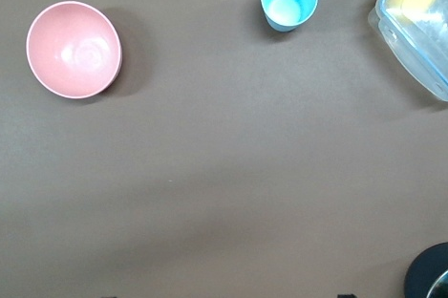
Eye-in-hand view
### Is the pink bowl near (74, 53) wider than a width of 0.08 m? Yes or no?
Yes

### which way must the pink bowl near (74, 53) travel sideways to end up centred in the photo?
right

